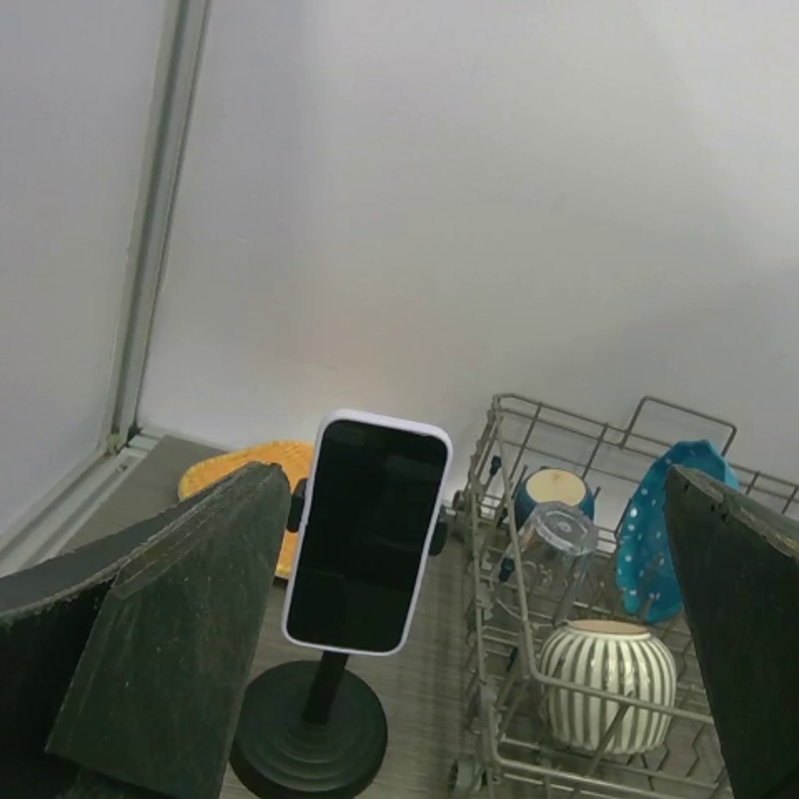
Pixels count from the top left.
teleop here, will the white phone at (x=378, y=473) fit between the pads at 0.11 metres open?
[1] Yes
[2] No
[1]
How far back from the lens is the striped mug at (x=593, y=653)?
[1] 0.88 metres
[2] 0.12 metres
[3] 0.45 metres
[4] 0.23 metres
[3]
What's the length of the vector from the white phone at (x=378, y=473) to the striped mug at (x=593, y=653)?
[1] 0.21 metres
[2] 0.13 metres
[1]
